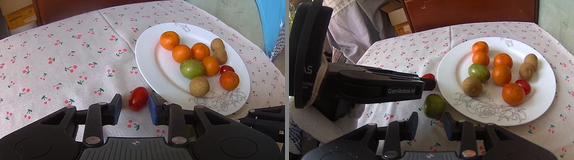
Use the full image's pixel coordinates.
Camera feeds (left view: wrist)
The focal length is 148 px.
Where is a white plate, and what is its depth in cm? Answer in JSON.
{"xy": [146, 61], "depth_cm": 20.4}
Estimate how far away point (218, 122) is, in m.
0.073
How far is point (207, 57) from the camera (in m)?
0.200
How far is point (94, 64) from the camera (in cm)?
20.6
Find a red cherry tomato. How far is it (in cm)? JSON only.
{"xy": [138, 98], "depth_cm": 15.9}
